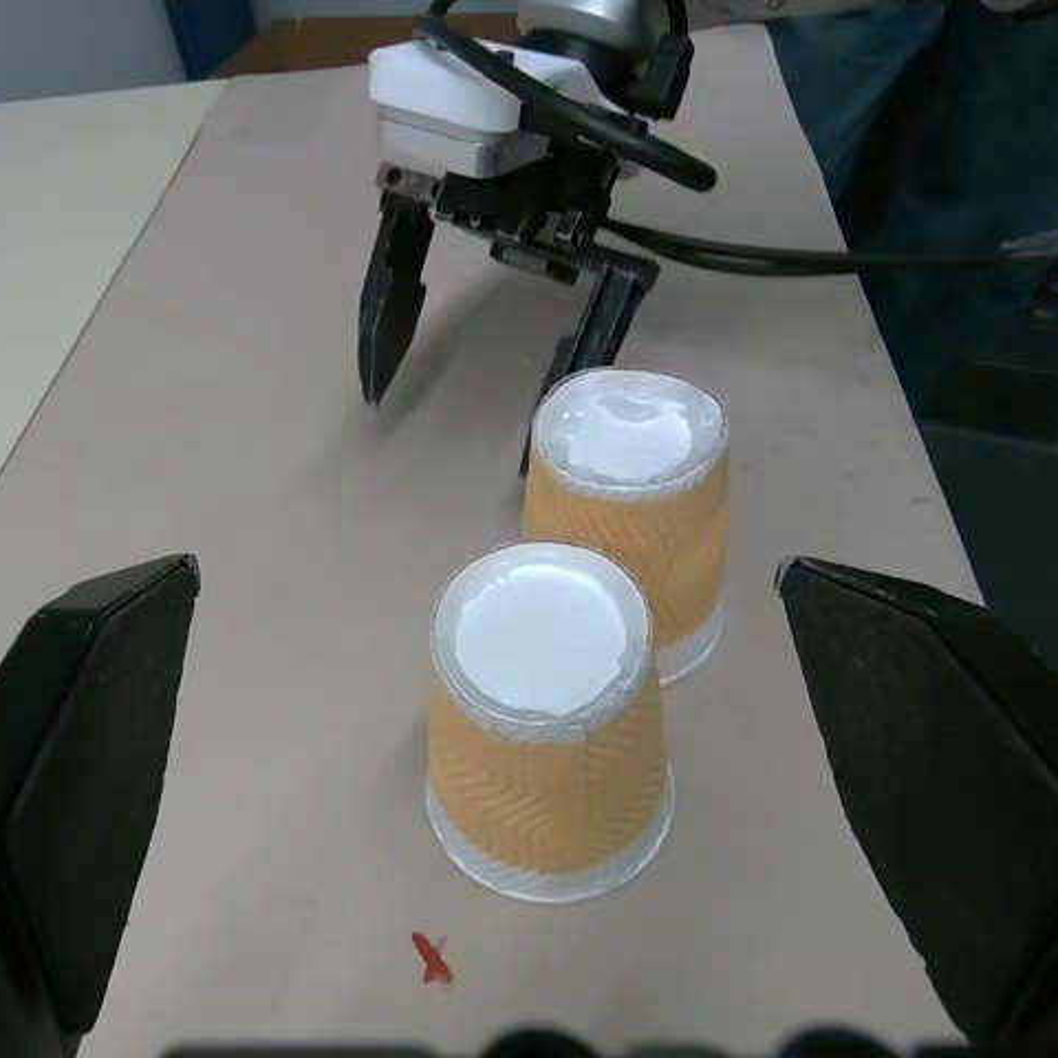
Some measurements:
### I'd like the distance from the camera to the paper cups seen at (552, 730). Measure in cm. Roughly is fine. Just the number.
19

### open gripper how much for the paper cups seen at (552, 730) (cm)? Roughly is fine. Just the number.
6

